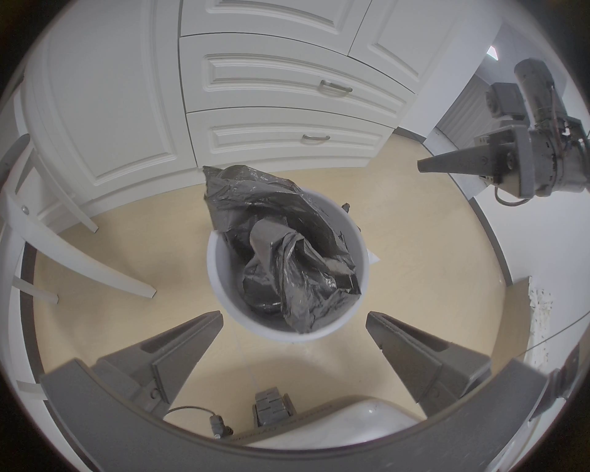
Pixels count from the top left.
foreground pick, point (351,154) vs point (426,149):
point (351,154)
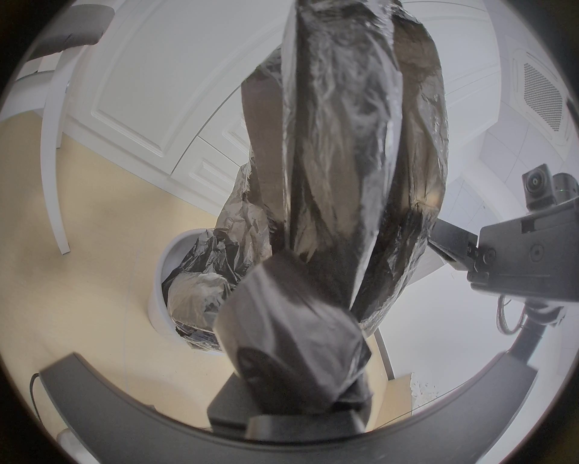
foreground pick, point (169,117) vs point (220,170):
point (169,117)
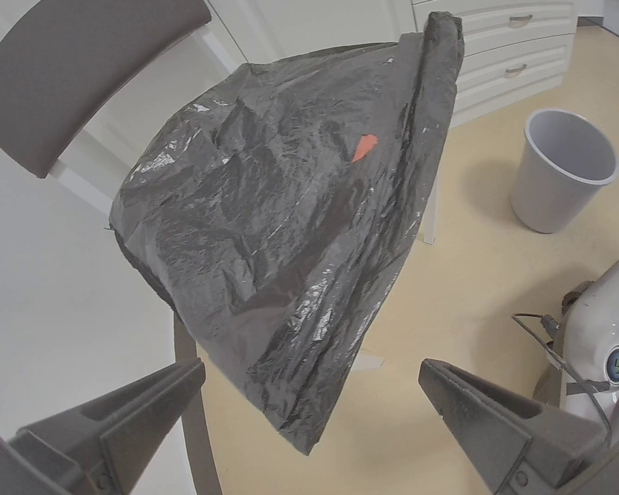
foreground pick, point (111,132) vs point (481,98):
point (111,132)
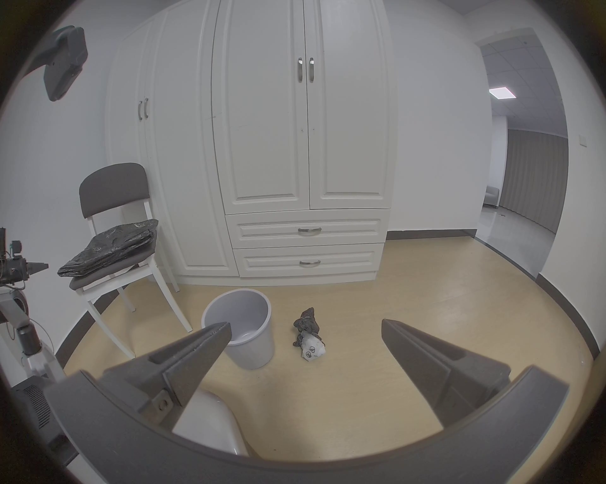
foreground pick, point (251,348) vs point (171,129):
point (251,348)
